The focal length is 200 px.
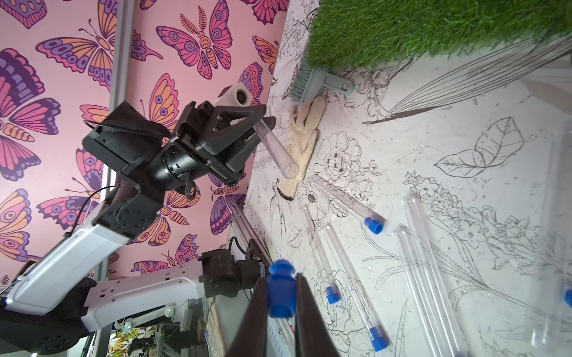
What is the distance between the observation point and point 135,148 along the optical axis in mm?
250

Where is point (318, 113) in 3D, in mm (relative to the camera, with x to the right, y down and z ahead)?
(73, -112, 393)

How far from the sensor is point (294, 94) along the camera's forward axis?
1.560 feet

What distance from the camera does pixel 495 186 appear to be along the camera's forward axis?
17.6 centimetres

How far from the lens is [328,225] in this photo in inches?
13.39

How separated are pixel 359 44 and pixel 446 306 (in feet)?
1.024

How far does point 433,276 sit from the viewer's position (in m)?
0.206

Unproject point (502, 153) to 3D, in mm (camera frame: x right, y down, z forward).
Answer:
(193, -17, 175)

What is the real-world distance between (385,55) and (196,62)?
21.32 inches

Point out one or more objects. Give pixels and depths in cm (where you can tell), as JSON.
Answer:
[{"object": "blue stopper", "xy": [279, 291], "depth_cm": 8.4}, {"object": "grey brush", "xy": [312, 85], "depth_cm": 41.8}, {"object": "clear test tube", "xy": [276, 144]}]

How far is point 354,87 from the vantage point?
33.0cm

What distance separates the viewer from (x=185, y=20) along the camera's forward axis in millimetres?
563

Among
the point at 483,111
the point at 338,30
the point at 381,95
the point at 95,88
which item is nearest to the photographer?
the point at 483,111

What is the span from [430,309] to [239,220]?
0.605 meters

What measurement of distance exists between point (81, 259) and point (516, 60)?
54.2cm

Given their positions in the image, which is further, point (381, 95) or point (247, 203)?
point (247, 203)

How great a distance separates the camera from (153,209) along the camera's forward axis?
283 millimetres

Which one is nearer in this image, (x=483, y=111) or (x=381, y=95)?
(x=483, y=111)
